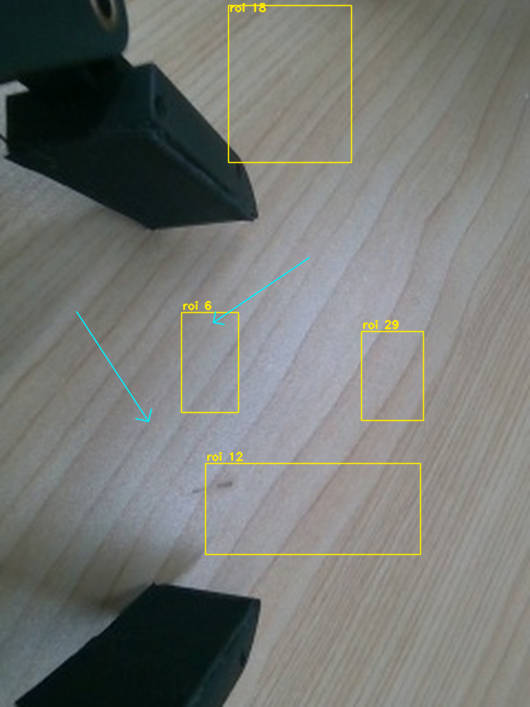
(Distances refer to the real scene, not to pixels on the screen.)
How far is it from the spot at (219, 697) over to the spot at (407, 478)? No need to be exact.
4 in
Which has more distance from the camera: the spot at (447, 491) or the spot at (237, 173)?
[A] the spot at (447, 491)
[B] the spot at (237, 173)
A
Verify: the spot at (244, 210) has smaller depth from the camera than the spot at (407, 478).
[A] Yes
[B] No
A
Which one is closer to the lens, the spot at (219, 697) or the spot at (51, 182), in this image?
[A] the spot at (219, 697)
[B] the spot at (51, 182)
A
